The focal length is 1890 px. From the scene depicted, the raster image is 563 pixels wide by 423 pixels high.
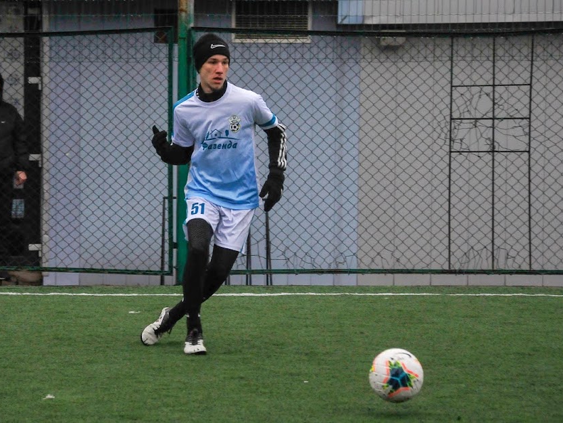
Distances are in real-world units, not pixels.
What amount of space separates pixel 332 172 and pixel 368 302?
19.3 feet

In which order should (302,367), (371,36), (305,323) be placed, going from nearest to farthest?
(302,367), (305,323), (371,36)

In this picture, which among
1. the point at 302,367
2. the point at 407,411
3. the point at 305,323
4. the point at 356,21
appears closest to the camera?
the point at 407,411

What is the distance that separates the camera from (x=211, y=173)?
10.9 m

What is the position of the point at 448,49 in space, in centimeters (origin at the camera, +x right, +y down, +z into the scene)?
(182, -176, 2063)

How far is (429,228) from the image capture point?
20.4 m

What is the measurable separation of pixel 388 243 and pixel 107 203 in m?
3.11

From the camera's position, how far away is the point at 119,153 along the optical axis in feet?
67.2

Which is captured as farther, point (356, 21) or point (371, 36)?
point (356, 21)

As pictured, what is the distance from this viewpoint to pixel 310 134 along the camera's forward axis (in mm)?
20514

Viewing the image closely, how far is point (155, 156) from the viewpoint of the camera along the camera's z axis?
20.6 m

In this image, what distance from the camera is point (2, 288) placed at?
16.2 metres

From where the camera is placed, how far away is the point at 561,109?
815 inches

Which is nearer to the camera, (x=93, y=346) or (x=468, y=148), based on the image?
(x=93, y=346)

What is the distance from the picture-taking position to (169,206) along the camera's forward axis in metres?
16.8

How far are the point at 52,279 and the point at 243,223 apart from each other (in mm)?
9671

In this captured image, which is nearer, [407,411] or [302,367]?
[407,411]

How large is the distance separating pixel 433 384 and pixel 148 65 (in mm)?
11817

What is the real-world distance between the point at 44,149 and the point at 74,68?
3.07ft

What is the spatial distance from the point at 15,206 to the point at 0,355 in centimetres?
971

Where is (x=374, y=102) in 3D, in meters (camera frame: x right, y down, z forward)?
(1.01, -1.18, 20.56)

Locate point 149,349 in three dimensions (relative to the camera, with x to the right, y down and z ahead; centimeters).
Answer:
(-76, 79, 1083)

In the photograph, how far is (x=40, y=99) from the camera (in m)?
20.6
